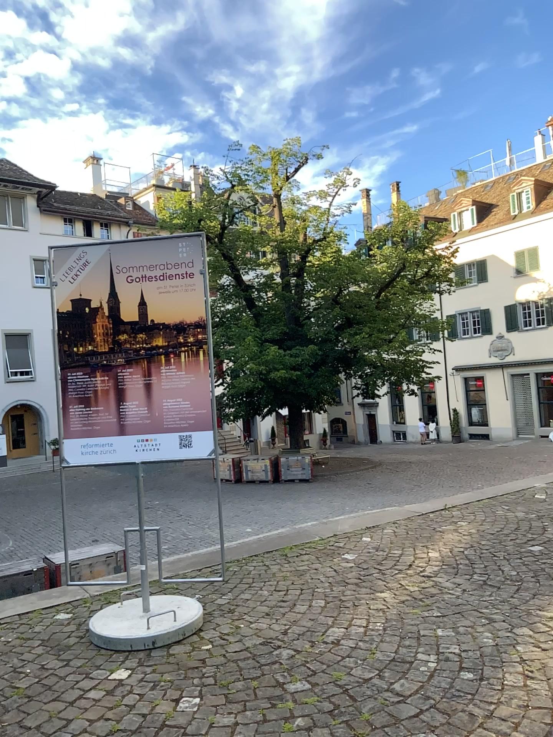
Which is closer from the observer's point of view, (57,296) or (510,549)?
(57,296)

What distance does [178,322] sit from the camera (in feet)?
11.8

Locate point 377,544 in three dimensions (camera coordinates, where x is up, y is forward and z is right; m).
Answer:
(-1.45, 4.86, 0.80)

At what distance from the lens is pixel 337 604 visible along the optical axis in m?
3.68

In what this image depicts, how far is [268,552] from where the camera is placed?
15.6 ft

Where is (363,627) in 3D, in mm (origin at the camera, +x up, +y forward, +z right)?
(-1439, 3320, 472)

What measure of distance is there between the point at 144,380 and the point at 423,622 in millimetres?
2060

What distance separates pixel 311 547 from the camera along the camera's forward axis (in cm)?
485

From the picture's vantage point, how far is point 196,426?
357 cm

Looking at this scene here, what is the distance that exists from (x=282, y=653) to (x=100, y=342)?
197cm

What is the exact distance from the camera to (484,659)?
2885 mm

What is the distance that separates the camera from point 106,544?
4.91 m

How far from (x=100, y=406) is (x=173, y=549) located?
63.3 inches

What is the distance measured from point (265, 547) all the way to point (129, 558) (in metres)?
1.03

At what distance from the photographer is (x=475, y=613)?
135 inches

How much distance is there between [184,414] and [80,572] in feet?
5.52

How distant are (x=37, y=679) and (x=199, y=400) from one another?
62.9 inches

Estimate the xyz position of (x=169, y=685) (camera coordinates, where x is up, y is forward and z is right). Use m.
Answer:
(-1.48, 2.81, -0.48)

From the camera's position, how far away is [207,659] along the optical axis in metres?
3.05
